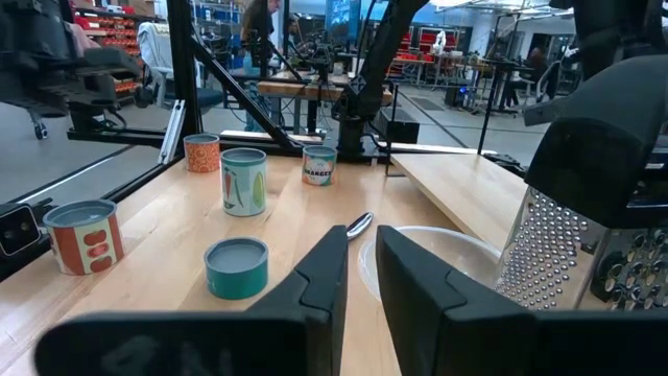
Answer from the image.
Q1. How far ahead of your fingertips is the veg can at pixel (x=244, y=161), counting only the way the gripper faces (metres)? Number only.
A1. 0.352

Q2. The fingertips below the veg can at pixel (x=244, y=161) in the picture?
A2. Yes.

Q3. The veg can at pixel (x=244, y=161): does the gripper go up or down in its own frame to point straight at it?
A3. down

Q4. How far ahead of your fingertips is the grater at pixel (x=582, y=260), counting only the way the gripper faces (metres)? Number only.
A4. 0.050

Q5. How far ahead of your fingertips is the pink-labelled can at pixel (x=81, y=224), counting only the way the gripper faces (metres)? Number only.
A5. 0.205

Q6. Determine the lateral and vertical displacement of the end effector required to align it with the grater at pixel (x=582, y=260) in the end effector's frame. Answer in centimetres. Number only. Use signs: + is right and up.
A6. +11.7, -3.9

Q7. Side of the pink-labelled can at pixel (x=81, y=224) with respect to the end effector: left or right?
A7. left

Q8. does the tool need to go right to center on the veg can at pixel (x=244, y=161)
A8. No.

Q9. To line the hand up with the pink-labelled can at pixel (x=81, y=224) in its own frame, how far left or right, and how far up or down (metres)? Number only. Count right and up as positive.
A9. -0.262, -0.097

